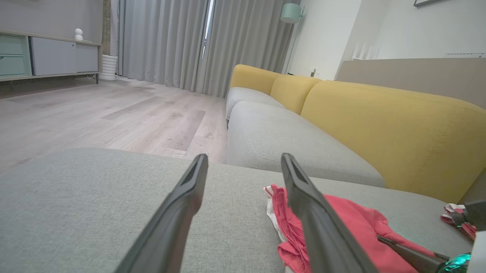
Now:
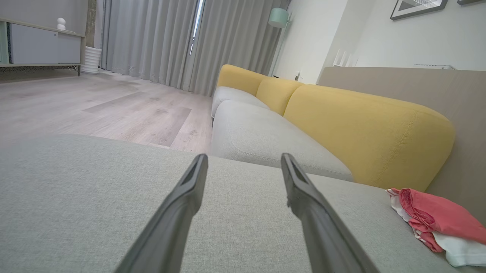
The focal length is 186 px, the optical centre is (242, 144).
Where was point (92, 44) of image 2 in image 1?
[109, 52]
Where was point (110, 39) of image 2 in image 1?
[125, 46]
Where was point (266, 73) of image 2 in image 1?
[280, 71]
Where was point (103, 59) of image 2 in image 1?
[119, 66]
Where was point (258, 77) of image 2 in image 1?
[272, 75]
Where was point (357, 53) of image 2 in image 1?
[378, 45]
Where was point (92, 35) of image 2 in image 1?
[108, 43]
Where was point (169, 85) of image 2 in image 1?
[183, 88]
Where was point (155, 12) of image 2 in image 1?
[167, 16]
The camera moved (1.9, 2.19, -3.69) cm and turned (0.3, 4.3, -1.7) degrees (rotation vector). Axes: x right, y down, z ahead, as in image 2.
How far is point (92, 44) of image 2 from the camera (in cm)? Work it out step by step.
Same point in image 1: (109, 52)
Lens distortion: too large to triangulate
Depth ≈ 247.9 cm
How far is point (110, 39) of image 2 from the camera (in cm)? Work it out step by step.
Same point in image 1: (125, 46)
Lens distortion: small
Corrected for the turn = (125, 46) rotated by (-0.3, -4.3, 1.7) degrees = (108, 38)
Disparity in x = 108 - 110 = -2 px, too small to triangulate
Depth ≈ 300.1 cm
